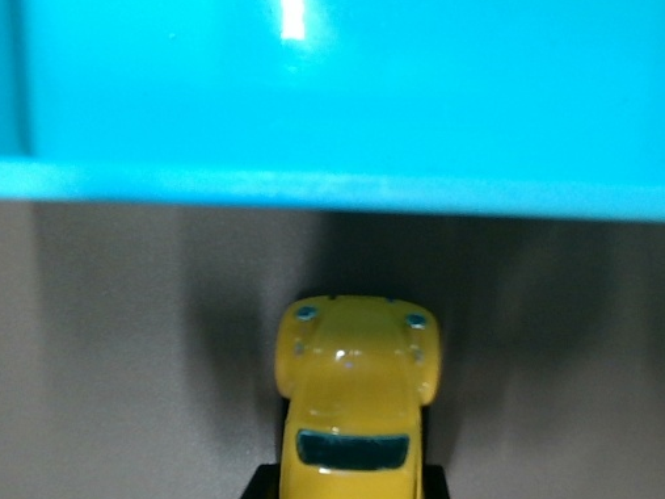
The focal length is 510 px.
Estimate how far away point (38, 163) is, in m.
0.138
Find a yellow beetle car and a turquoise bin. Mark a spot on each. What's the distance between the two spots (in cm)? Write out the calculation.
Yellow beetle car: pixel (358, 359), depth ≈ 13.9 cm
Turquoise bin: pixel (544, 104), depth ≈ 15.4 cm
Gap in the image plane ≈ 9.4 cm
Depth gap = 15.4 - 13.9 = 1.5 cm
Total distance = √(gap in the image plane² + depth gap²) = √(9.4² + 1.5²) = 9.5 cm
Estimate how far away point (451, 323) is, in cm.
16.2
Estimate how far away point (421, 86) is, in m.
0.151
